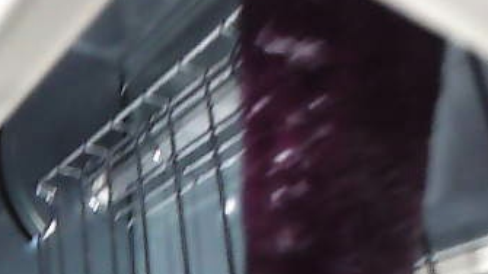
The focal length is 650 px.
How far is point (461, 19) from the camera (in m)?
0.07
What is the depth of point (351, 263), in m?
0.14
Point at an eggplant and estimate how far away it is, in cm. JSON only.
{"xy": [338, 70], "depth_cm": 13.0}
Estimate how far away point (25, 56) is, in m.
0.08
